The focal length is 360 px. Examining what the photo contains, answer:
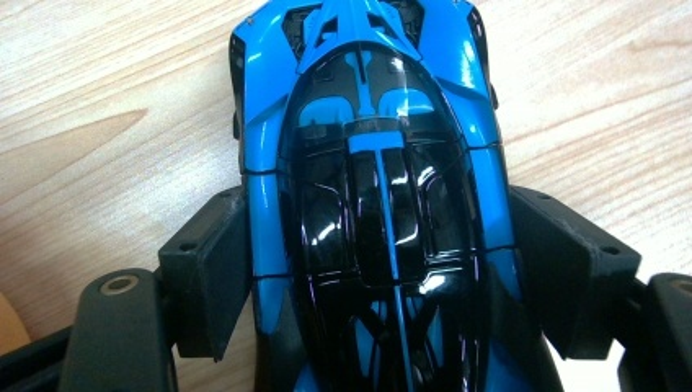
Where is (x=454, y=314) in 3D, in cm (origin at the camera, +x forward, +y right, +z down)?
(7.1, 2.2, 2.4)

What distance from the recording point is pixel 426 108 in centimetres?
7.8

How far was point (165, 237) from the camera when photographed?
106 mm

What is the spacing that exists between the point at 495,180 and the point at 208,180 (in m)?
0.082

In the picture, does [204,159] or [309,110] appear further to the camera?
[204,159]

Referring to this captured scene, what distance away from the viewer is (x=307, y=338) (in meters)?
0.072

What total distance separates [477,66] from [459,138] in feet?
0.059

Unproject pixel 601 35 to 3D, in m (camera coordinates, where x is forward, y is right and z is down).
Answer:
(0.118, 0.085, -0.054)

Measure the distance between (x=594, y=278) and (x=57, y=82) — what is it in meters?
0.158

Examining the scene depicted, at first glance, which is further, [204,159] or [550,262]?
[204,159]

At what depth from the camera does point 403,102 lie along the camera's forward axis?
0.078 metres

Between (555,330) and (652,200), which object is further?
(652,200)

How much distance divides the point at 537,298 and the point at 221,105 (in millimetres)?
104

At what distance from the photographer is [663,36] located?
117 millimetres

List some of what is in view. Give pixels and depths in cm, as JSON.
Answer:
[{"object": "blue toy car", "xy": [376, 203], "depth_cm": 7.2}]

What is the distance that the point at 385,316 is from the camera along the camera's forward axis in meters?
0.070

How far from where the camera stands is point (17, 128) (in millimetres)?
113

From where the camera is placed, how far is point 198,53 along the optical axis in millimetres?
118
